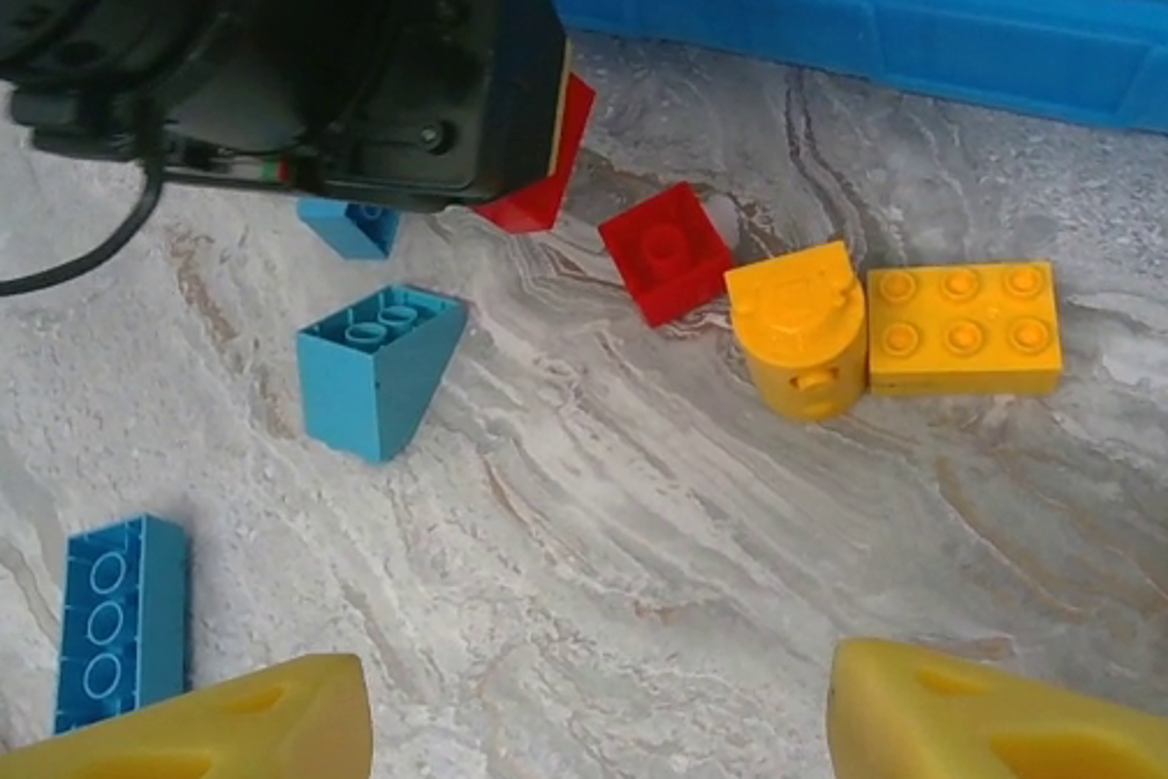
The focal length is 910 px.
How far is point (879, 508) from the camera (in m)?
0.248
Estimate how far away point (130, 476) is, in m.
0.330
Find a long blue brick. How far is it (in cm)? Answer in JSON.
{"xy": [123, 620], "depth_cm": 27.9}
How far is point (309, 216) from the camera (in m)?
0.314
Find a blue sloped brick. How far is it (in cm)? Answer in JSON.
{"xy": [381, 372], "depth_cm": 27.7}
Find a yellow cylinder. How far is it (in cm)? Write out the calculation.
Position in the image: (798, 330)
Opposite edges: (741, 354), (864, 320)
Span in pixels = √((864 - 741)² + (354 - 320)²) = 128 px
Real span ≈ 3.1 cm
Distance = focal length × real span / span in pixels = 910 × 3.1 / 128 = 22.0 cm
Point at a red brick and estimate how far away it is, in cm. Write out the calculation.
Position in the image: (666, 249)
Opposite edges: (642, 200), (698, 307)
Span in pixels = √((698 - 642)² + (307 - 200)²) = 121 px
Real span ≈ 3.7 cm
Distance = focal length × real span / span in pixels = 910 × 3.7 / 121 = 27.8 cm
